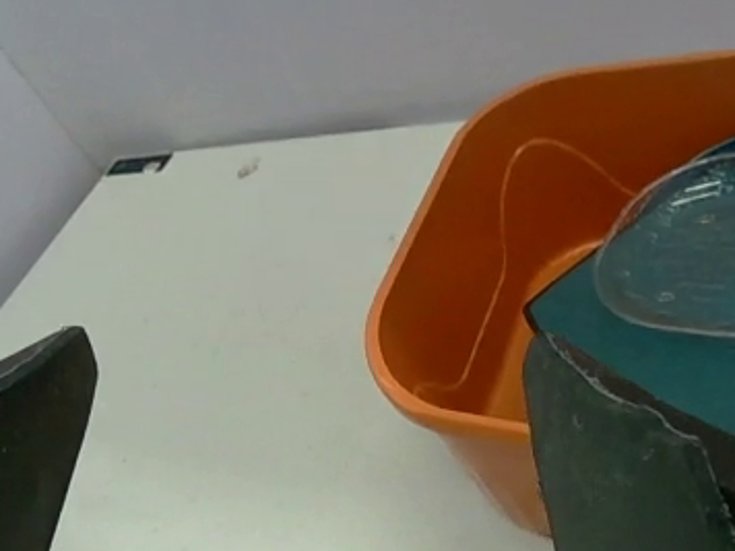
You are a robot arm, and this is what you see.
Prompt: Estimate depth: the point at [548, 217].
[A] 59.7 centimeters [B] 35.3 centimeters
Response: [A]

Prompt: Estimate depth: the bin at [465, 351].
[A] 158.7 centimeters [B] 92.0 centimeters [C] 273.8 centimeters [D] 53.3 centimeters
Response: [D]

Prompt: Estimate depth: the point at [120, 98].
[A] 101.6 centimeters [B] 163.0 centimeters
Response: [A]

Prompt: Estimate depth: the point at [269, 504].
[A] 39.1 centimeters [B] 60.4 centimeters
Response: [B]

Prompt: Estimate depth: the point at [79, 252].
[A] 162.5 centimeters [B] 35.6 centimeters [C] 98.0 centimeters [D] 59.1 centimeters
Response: [C]

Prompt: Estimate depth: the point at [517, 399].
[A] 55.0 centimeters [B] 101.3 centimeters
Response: [A]

